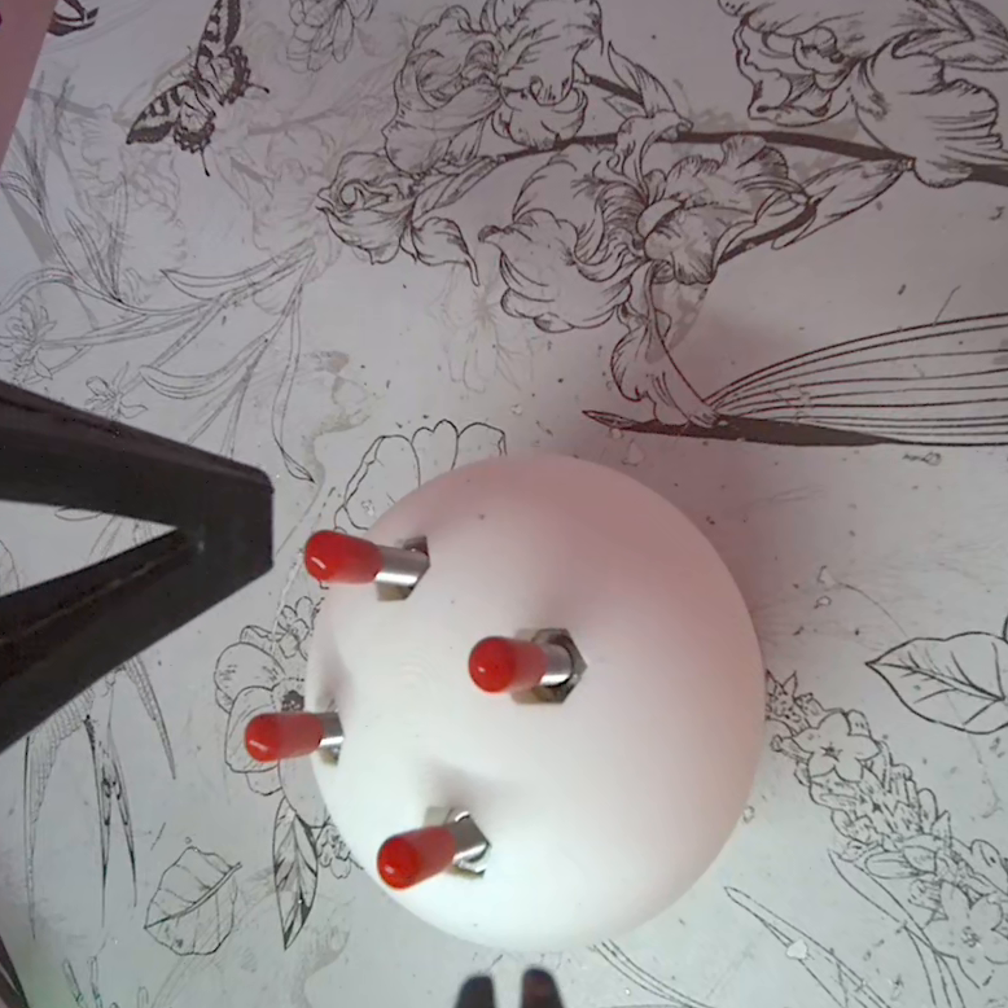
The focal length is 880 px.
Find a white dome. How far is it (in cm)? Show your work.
Position in the image: (599, 736)
Endpoints: (354, 857), (692, 522)
Apparent size = √((692 − 354)² + (857 − 522)²) = 476 px
Physical size ≈ 10.3 cm
Distance = focal length × physical size / apparent size = 880 × 10.3 / 476 = 19.0 cm
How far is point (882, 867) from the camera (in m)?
0.24
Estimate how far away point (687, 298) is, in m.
0.29
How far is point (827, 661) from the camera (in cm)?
25.8
